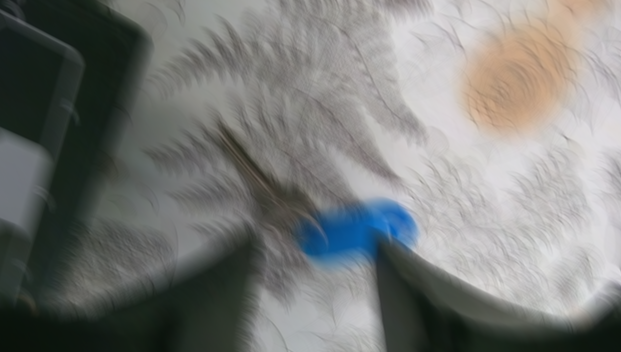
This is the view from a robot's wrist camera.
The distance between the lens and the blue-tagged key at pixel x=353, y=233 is 16.0 cm.
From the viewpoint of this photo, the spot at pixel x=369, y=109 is 14.4 cm away.
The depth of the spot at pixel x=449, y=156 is 15.3 cm.
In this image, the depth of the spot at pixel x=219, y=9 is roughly 12.9 cm.
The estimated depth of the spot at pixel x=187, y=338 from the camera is 6.9 cm.
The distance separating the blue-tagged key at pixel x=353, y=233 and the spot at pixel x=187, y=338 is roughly 10.0 cm.
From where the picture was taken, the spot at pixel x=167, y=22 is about 13.1 cm away.
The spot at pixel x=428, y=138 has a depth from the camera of 14.9 cm.
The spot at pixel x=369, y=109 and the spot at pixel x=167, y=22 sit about 7.5 cm from each other.
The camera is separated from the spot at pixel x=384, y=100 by 14.3 cm.
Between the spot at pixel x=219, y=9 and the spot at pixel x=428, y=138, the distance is 8.8 cm.
